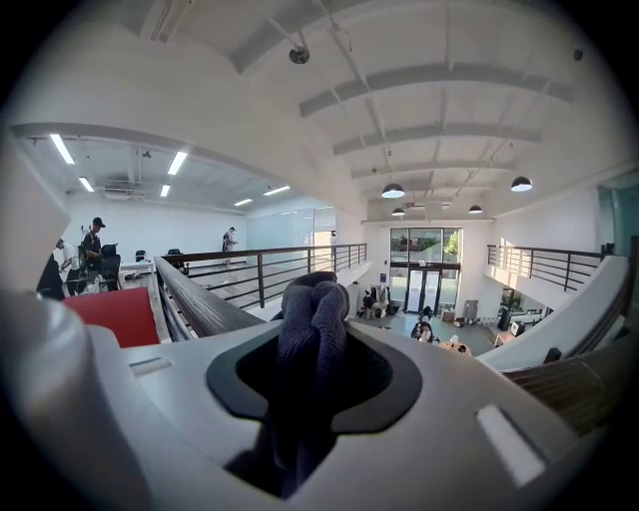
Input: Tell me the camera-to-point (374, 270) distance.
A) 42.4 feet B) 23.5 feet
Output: B) 23.5 feet
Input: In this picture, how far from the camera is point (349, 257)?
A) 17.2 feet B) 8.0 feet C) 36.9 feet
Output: A) 17.2 feet
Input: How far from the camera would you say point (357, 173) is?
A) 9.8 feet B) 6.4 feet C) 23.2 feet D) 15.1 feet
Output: D) 15.1 feet
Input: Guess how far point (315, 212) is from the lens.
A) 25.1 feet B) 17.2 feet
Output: B) 17.2 feet
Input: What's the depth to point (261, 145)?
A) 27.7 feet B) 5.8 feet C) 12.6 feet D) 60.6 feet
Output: B) 5.8 feet
